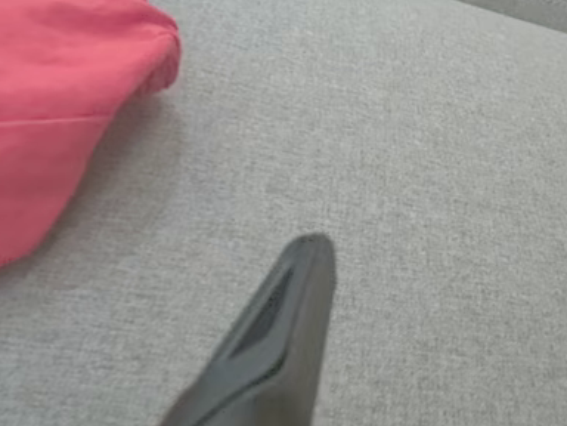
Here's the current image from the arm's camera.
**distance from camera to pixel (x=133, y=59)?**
Somewhere near 21.9 cm.

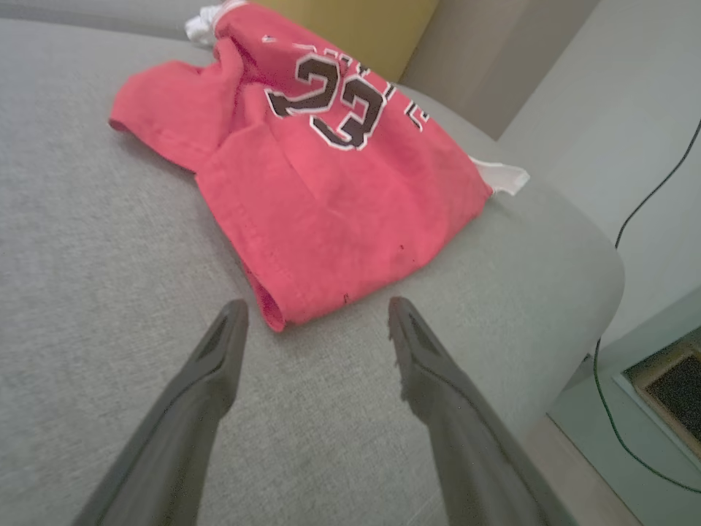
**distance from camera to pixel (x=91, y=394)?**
Somewhere near 11.2 cm.

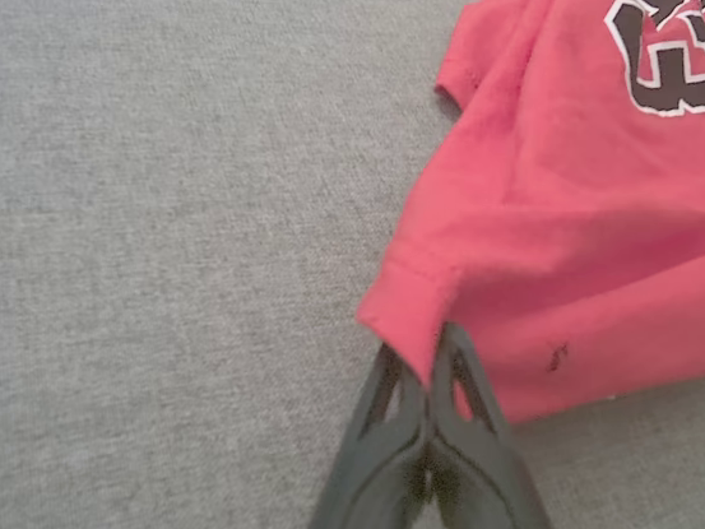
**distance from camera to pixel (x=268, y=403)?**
Somewhere near 13.3 cm.

